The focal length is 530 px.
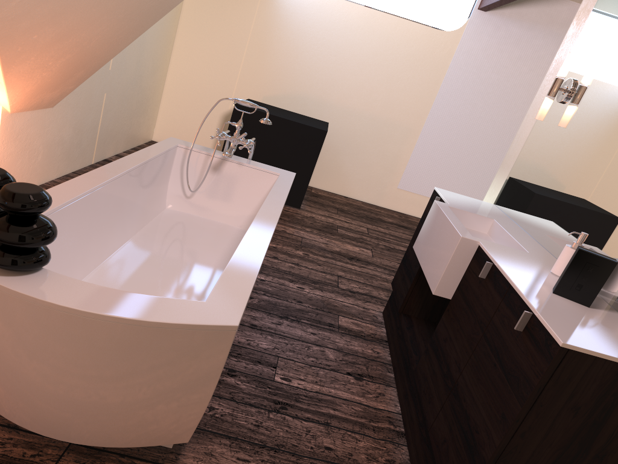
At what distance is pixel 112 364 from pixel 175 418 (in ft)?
1.11

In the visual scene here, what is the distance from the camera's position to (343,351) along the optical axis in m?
2.79

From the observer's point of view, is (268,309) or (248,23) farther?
(248,23)

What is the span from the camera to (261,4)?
5.54m

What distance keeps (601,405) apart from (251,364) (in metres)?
1.46

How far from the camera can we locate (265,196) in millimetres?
3198

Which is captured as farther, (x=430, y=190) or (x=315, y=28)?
(x=430, y=190)

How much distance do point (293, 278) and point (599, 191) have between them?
1924 millimetres

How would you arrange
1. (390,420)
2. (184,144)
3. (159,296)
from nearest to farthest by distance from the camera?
(159,296) → (390,420) → (184,144)

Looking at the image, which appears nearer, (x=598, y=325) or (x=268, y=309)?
(x=598, y=325)

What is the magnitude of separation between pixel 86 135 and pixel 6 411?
3148mm

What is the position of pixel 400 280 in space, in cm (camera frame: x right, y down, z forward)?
(53, 16, 312)

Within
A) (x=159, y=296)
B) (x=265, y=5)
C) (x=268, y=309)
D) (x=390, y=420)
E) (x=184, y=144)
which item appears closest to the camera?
(x=159, y=296)

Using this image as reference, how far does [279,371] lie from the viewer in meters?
2.45

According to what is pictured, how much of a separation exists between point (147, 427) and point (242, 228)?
1.75m

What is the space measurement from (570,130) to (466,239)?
88cm

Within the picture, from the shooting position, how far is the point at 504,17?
5.46m

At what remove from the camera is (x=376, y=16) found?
18.1ft

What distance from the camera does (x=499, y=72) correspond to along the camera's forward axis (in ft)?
18.5

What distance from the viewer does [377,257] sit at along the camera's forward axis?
4417mm

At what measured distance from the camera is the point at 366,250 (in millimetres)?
4497

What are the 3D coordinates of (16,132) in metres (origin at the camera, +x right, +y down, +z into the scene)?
(-1.77, -0.73, 3.24)

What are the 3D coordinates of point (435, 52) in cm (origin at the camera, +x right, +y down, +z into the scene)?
(133, -211, 561)
